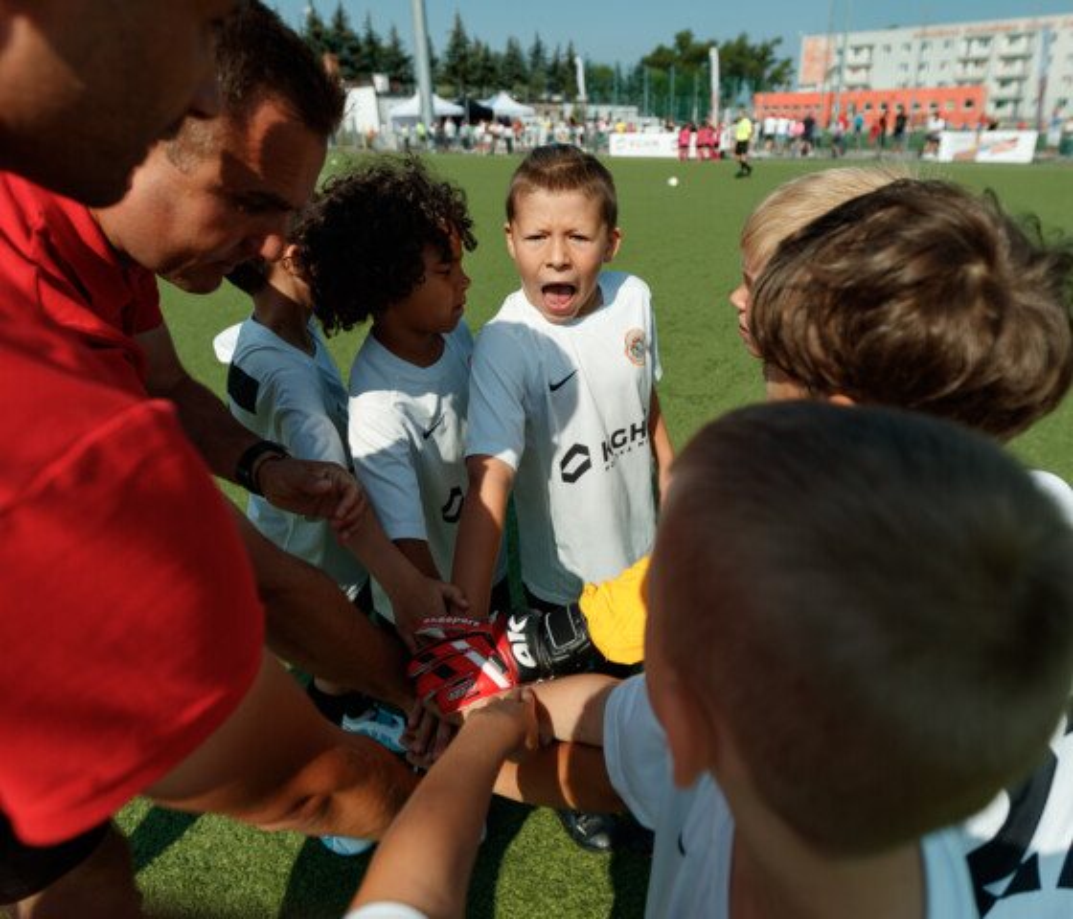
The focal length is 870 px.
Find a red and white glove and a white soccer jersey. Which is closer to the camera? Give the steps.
Red and white glove: pixel (497, 653), depth ≈ 89.7 cm
White soccer jersey: pixel (573, 433), depth ≈ 119.4 cm
Comparison: 89.7 < 119.4
Closer to the camera: red and white glove
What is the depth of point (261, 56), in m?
0.889
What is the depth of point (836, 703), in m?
0.473
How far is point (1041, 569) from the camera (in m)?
0.477
